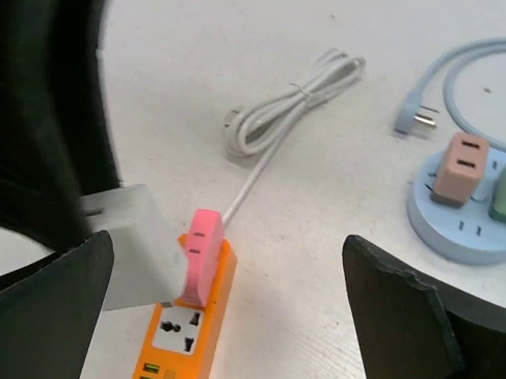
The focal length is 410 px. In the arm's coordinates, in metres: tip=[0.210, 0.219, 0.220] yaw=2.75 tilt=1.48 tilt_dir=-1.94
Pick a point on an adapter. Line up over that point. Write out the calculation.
Adapter: pixel (131, 247)
Going straight down, the gripper lands at: (283, 363)
Offset right in the image ≈ -0.051 m
Offset up in the image ≈ 0.016 m
Image right, in the arm's axes = (cos(yaw), sin(yaw)) = (cos(2.75), sin(2.75)) = (-0.924, 0.382)
Image up, in the arm's axes = (-sin(yaw), cos(yaw)) = (-0.382, -0.924)
Move = offset right × image right + offset up × image up = -0.051 × (-0.924, 0.382) + 0.016 × (-0.382, -0.924) = (0.041, -0.034) m
Target = tip + move = (0.210, 0.219) + (0.041, -0.034) = (0.251, 0.185) m
Length of the move = √(0.041² + (-0.034)²) = 0.053 m
Lined up to begin with (within 0.02 m)? 0.053 ≥ 0.02, so no
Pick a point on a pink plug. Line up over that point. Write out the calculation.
Pink plug: pixel (203, 253)
Going straight down, the gripper lands at: (283, 363)
Offset right in the image ≈ -0.044 m
Offset up in the image ≈ 0.055 m
Image right, in the arm's axes = (cos(yaw), sin(yaw)) = (cos(2.75), sin(2.75)) = (-0.924, 0.382)
Image up, in the arm's axes = (-sin(yaw), cos(yaw)) = (-0.382, -0.924)
Move = offset right × image right + offset up × image up = -0.044 × (-0.924, 0.382) + 0.055 × (-0.382, -0.924) = (0.020, -0.068) m
Target = tip + move = (0.210, 0.219) + (0.020, -0.068) = (0.230, 0.151) m
Length of the move = √(0.020² + (-0.068)²) = 0.071 m
Lined up to begin with (within 0.02 m)? 0.071 ≥ 0.02, so no
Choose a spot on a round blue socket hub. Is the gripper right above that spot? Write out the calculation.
Round blue socket hub: pixel (472, 236)
Going straight down, the gripper lands at: (283, 363)
Offset right in the image ≈ 0.153 m
Offset up in the image ≈ 0.082 m
Image right, in the arm's axes = (cos(yaw), sin(yaw)) = (cos(2.75), sin(2.75)) = (-0.924, 0.382)
Image up, in the arm's axes = (-sin(yaw), cos(yaw)) = (-0.382, -0.924)
Move = offset right × image right + offset up × image up = 0.153 × (-0.924, 0.382) + 0.082 × (-0.382, -0.924) = (-0.173, -0.017) m
Target = tip + move = (0.210, 0.219) + (-0.173, -0.017) = (0.037, 0.202) m
Length of the move = √((-0.173)² + (-0.017)²) = 0.174 m
Lined up (within 0.02 m)? 0.174 ≥ 0.02, so no
